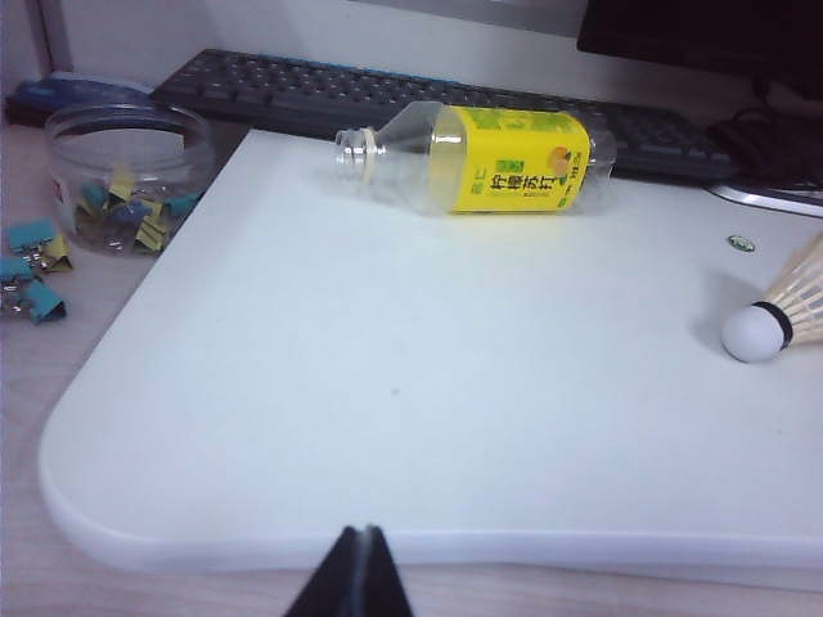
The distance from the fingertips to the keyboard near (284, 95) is 0.41 m.
